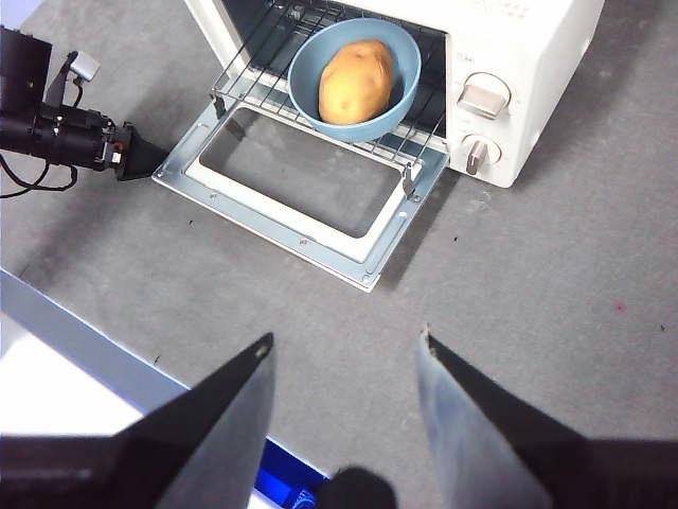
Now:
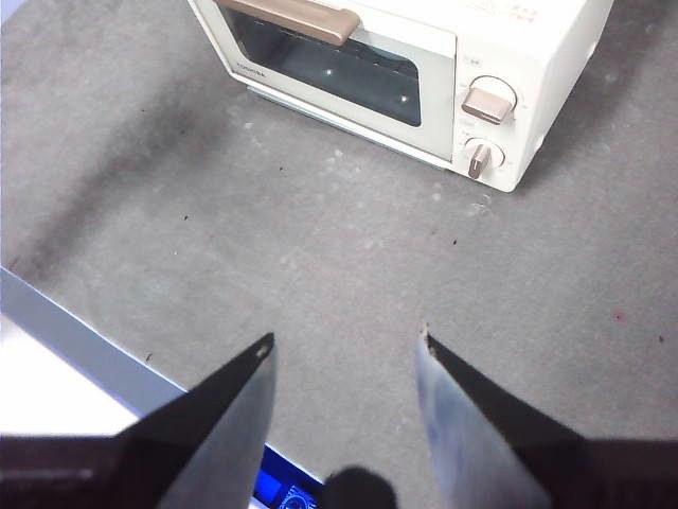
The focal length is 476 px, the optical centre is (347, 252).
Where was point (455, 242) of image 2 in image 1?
[455, 238]
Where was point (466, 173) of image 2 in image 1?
[464, 170]
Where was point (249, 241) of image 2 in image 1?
[253, 243]
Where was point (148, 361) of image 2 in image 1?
[157, 362]
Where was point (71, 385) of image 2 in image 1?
[81, 388]
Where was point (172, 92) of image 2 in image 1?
[175, 100]
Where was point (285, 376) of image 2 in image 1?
[291, 374]
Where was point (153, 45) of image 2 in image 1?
[155, 55]
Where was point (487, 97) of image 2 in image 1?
[482, 93]
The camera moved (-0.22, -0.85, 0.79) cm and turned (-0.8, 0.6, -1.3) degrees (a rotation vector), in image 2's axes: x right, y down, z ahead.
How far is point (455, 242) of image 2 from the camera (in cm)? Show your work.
In image 1: (455, 238)
Lens distortion: small
Without the rotation = (455, 238) rotated by (0.8, -0.6, 1.3) degrees = (450, 234)
Disparity in y = 234 - 242 = -8 px, too small to triangulate
Depth ≈ 48.4 cm
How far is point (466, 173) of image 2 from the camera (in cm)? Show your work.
In image 1: (464, 170)
Lens distortion: small
Without the rotation = (464, 170) rotated by (0.8, -0.6, 1.3) degrees = (461, 166)
Disparity in y = 166 - 173 = -7 px, too small to triangulate
Depth ≈ 47.0 cm
